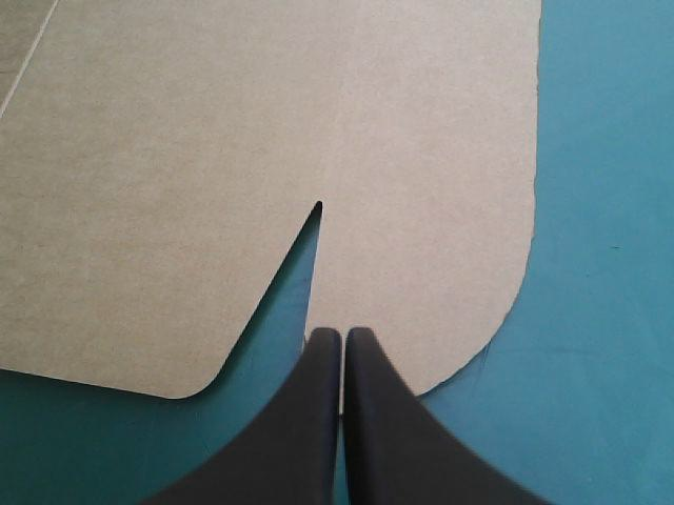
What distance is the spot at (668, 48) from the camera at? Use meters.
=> Roughly 0.273 meters.
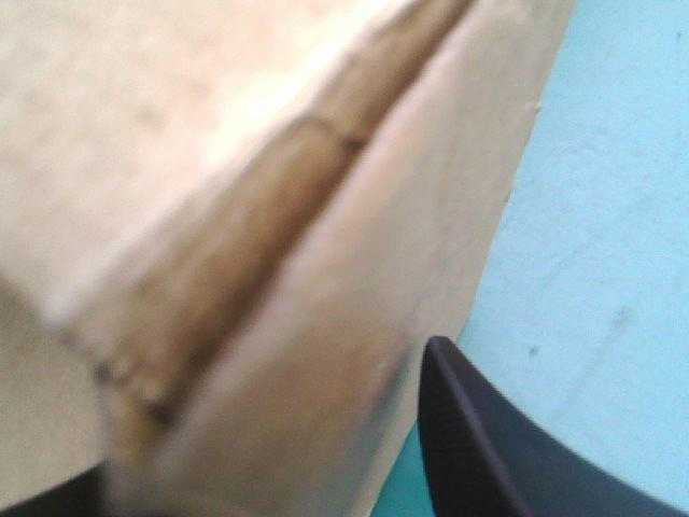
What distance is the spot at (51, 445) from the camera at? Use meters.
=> Roughly 0.232 meters.
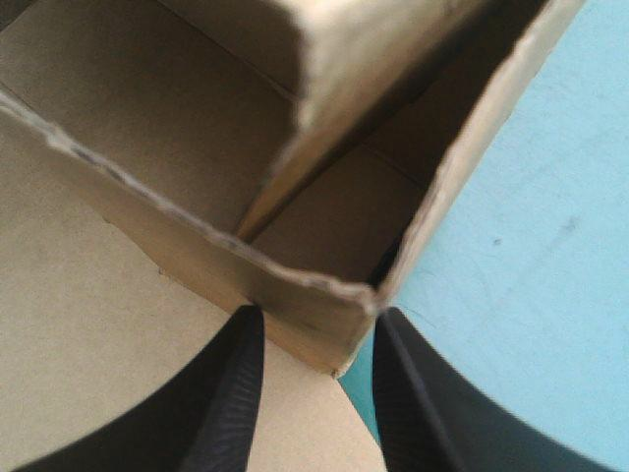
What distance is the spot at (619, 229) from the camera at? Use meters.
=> Roughly 0.245 meters.
